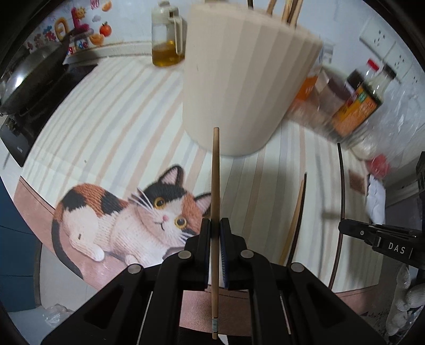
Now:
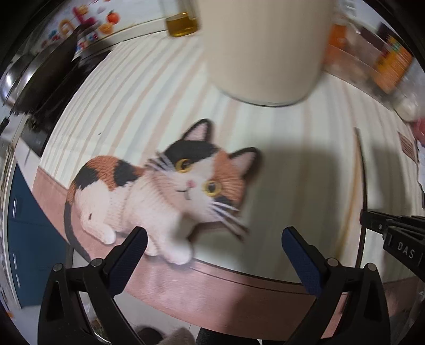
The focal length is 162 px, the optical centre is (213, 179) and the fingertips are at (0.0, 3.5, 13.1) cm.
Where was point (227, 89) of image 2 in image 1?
[197, 140]
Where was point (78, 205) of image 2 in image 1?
[67, 225]
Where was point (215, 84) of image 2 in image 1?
[187, 131]
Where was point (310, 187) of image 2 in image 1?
[254, 221]
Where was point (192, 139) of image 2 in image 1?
[166, 182]
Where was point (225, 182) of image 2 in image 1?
[191, 218]
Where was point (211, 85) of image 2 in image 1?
[184, 131]
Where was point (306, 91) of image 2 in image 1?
[263, 144]
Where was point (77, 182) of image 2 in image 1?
[64, 204]
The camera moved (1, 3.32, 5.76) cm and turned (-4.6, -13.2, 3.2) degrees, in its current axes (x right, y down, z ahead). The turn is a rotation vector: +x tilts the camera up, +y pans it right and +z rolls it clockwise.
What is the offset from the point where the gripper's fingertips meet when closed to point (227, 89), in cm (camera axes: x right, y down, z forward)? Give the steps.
In image 1: (197, 140)
Lens distortion: too large to triangulate
Estimated depth: about 17.9 cm
Right of the camera: about 1.7 cm
Down from the camera: about -11.2 cm
Offset = (right, down, depth) - fingertips = (1.7, -11.2, 17.9) - (0.0, 3.5, 13.1) = (1.7, -14.7, 4.8) cm
Would closing now pinch that exact spot? no
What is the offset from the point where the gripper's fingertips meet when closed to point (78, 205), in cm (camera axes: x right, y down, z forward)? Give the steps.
In image 1: (67, 225)
Lens distortion: too large to triangulate
Estimated depth: about 17.9 cm
Right of the camera: about -20.2 cm
Down from the camera: about 3.8 cm
Offset = (right, down, depth) - fingertips = (-20.2, 3.8, 17.9) - (0.0, 3.5, 13.1) = (-20.2, 0.3, 4.8) cm
Would closing now pinch that exact spot? no
